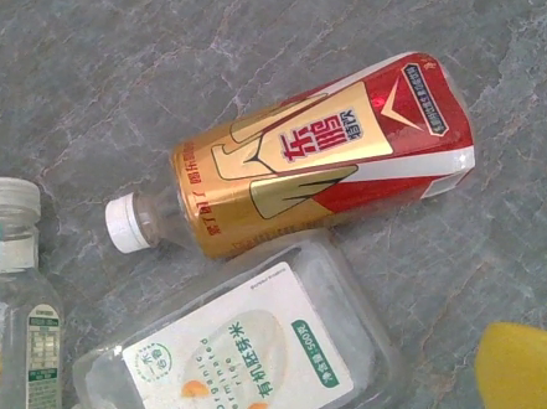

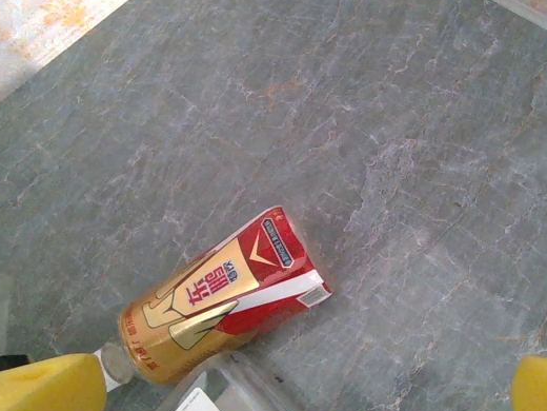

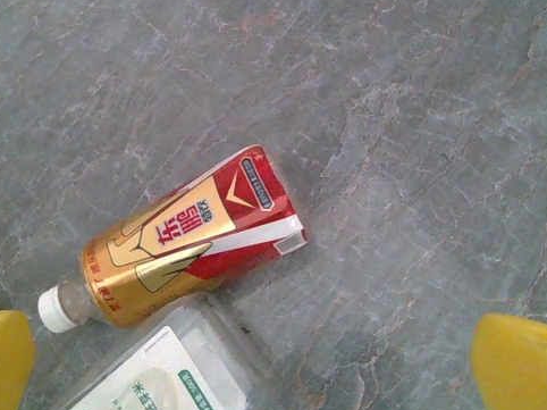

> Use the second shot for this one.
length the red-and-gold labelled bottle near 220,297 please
Approx. 5.3 inches.
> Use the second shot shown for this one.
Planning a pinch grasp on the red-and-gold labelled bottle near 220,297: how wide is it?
Approx. 2.5 inches.
